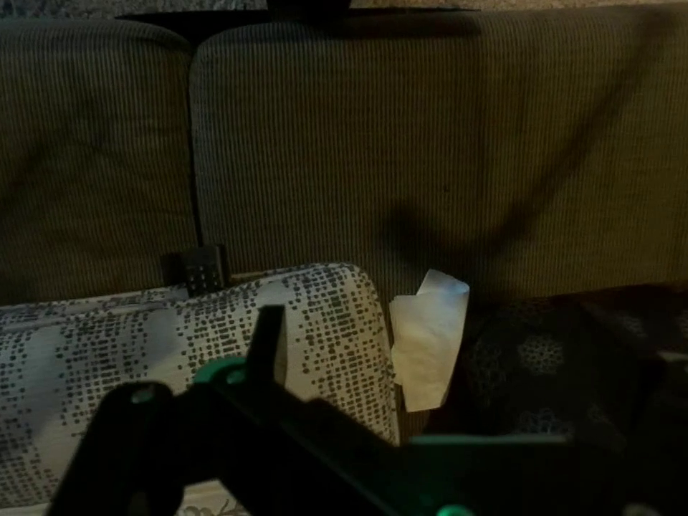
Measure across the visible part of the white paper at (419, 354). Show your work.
Physical span ~ 19.6 cm
Edges: (411, 411), (433, 270)
Span in the image = sqrt((433 - 411)**2 + (411 - 270)**2) = 143 px
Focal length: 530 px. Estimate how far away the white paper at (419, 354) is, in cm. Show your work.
Distance from the camera = focal length * physical span / span in the image = 530 * 19.6 / 143 = 72.6 cm
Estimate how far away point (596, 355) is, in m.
0.143
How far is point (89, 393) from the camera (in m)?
0.515
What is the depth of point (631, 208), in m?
0.685
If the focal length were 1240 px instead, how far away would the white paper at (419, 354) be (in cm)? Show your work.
Distance from the camera = focal length * physical span / span in the image = 1240 * 19.6 / 143 = 170.0 cm
